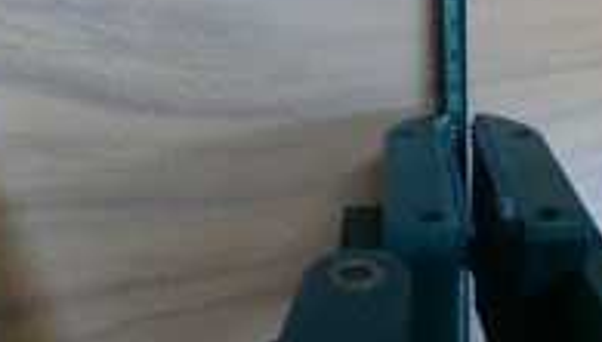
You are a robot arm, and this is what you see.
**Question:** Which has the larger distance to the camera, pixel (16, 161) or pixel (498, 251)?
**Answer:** pixel (16, 161)

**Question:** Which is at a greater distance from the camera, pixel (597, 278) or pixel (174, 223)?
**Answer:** pixel (174, 223)

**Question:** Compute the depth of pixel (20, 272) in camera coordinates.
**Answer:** 10.1 centimeters

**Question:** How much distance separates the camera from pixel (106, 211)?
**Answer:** 10.2 centimeters

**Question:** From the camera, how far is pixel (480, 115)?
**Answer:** 10.6 centimeters

